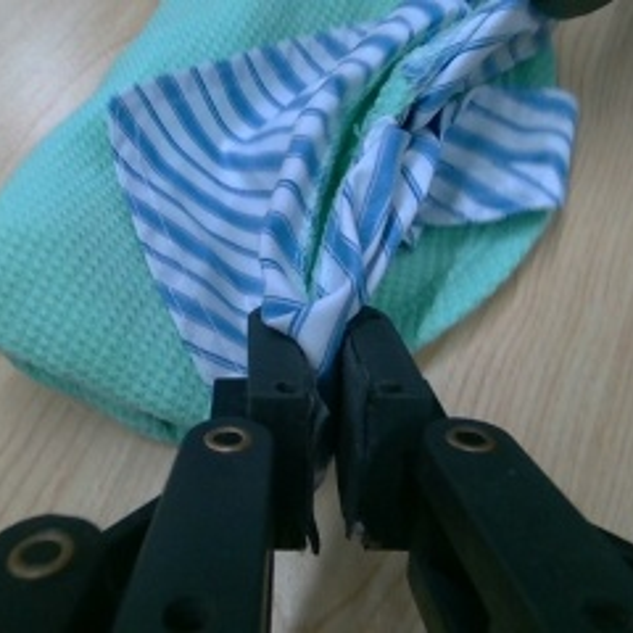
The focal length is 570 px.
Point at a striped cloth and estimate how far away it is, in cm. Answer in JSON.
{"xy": [325, 143], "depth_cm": 11.4}
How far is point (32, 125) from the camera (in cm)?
18.5
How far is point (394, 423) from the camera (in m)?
0.075
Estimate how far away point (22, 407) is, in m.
0.138
